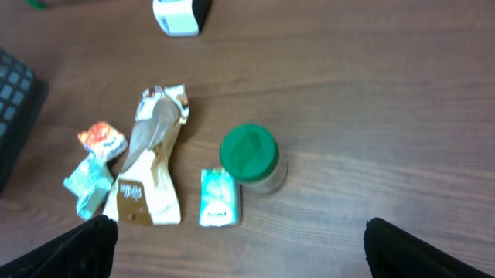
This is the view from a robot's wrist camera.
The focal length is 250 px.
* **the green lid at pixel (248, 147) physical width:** 66 mm
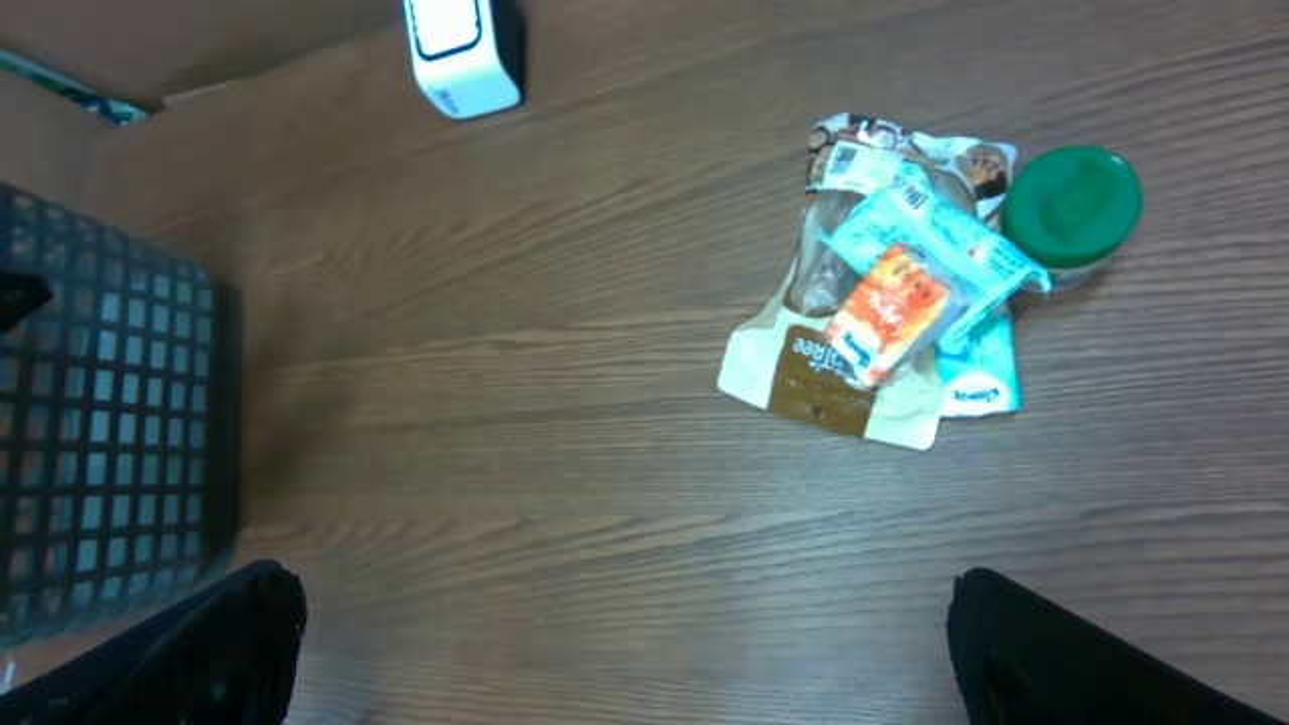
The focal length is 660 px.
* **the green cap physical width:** 70 mm
